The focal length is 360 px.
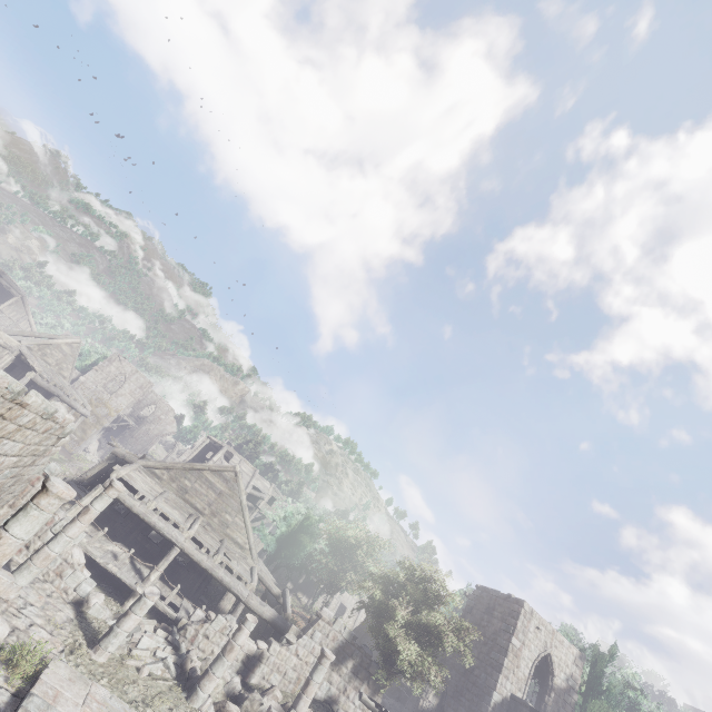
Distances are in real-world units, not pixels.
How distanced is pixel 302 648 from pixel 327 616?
160 centimetres

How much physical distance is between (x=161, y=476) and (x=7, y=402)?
43.9 ft

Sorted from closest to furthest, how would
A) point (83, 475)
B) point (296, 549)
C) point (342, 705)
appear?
point (342, 705), point (83, 475), point (296, 549)

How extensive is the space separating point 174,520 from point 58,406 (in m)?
9.04

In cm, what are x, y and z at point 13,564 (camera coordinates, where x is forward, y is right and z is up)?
(1245, -1197, -730)

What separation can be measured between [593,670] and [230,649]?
25.5 meters

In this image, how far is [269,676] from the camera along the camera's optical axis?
15.0m

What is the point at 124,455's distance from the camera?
22578mm

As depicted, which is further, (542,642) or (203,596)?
(542,642)

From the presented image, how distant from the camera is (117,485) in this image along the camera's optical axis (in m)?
12.6

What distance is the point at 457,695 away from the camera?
21.2 meters

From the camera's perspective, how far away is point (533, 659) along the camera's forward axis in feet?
70.4

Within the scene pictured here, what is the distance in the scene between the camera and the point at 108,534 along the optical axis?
17.6m

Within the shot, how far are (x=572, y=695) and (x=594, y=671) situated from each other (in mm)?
3187

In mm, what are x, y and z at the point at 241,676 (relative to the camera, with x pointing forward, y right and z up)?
(14625, -4685, -13185)

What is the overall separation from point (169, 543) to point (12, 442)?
11.6 metres

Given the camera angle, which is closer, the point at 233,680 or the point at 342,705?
the point at 233,680

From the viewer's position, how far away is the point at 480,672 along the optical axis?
21.2 m

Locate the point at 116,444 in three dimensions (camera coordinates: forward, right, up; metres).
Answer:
(23.80, -16.03, -5.91)

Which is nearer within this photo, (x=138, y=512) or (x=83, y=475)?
(x=138, y=512)

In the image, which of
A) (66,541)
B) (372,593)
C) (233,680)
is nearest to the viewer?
(66,541)

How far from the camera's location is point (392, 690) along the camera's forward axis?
26266mm

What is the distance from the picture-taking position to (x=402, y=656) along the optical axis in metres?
15.7
